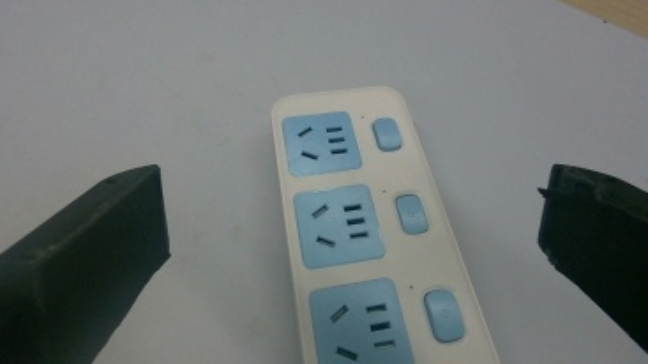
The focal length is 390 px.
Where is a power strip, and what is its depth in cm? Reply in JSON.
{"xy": [389, 313], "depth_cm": 14.5}
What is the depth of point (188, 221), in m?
0.191
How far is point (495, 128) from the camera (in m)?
0.231
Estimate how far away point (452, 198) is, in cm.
20.5
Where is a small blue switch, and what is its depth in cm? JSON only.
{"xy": [412, 216], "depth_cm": 16.6}
